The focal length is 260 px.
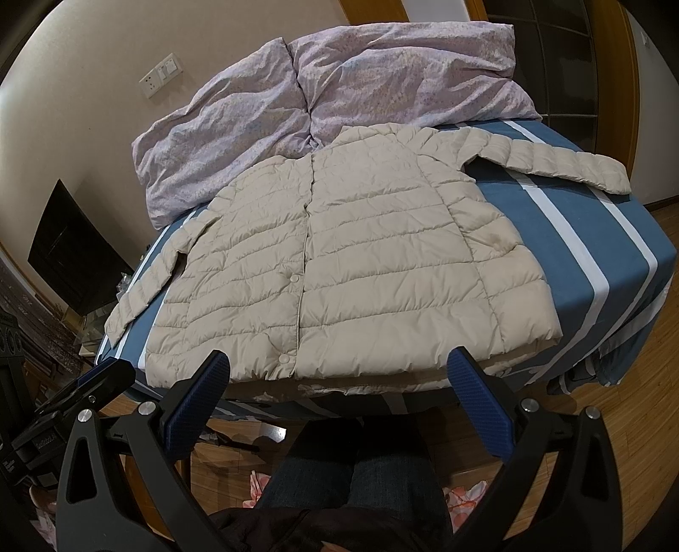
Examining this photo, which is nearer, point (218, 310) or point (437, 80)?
point (218, 310)

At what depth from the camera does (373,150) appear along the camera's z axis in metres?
0.491

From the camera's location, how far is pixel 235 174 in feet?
2.121

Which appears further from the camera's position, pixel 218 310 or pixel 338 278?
pixel 218 310

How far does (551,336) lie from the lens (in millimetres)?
156

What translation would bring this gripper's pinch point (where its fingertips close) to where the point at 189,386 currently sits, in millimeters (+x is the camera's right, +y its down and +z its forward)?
(-55, 4, -51)

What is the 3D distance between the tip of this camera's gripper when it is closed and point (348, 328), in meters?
0.104

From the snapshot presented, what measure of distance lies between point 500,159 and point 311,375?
39.1 centimetres

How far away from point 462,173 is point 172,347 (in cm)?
49.7

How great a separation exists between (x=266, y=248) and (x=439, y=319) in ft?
0.846

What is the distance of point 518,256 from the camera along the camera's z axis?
20.6 cm

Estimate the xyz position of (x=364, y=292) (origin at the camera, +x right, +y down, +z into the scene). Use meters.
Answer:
(0.027, 0.016, 0.253)

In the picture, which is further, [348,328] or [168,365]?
[168,365]

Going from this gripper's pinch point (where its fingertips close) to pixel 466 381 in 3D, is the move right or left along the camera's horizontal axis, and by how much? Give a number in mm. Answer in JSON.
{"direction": "right", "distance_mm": 50}

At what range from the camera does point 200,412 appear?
0.077 meters

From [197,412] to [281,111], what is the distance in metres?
0.704

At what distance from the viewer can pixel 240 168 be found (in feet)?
2.098

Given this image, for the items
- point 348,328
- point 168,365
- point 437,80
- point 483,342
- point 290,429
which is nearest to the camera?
point 483,342

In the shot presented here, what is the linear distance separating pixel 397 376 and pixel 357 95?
0.602 m

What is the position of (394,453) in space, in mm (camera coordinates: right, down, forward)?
(97, 299, 359)

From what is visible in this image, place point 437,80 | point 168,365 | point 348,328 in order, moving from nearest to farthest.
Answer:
1. point 348,328
2. point 168,365
3. point 437,80

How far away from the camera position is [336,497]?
0.317 m

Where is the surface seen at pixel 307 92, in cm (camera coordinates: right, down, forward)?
(-8.0, -48.9, 56.3)

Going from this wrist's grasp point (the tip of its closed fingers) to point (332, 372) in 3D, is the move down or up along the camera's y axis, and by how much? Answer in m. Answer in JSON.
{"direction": "down", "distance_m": 0.045}

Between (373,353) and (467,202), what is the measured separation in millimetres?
210

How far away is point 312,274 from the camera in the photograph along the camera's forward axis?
0.974 feet

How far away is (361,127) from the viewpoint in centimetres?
54.1
